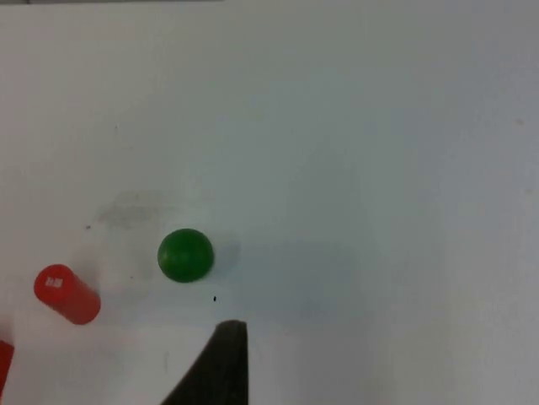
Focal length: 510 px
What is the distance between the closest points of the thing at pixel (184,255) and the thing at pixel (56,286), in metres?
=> 0.05
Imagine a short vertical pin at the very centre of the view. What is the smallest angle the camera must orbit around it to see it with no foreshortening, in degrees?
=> 60
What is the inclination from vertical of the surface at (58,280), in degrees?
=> 88
